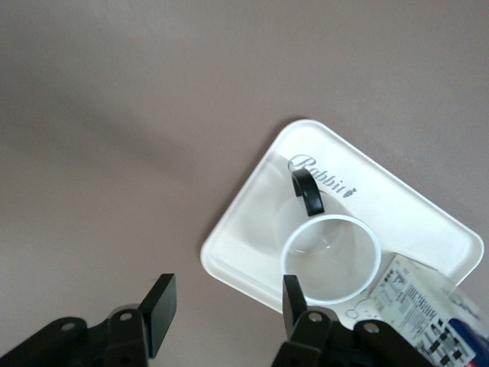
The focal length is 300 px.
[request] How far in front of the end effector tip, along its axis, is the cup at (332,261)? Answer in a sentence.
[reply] The forward offset of the cup at (332,261) from the gripper's fingertips along the tool axis is 175 millimetres.
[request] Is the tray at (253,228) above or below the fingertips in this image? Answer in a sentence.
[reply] In the image, the tray at (253,228) is above the fingertips.
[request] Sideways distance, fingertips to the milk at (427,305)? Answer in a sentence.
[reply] The sideways correction needed to align the end effector with the milk at (427,305) is 194 millimetres to the right.
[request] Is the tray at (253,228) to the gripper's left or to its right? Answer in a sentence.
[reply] To reach the tray at (253,228), the hand has to go right.
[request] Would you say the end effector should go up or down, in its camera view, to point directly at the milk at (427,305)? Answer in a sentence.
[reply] In image space, the end effector points at the milk at (427,305) after moving down.
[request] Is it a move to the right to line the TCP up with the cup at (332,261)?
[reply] yes
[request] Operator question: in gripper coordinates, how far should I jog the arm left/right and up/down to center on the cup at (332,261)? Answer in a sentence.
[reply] Aligning the claw with the cup at (332,261) in the gripper's frame takes 109 millimetres to the right and 39 millimetres down.
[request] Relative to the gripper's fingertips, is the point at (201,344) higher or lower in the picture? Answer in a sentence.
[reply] The point at (201,344) is lower in the picture.
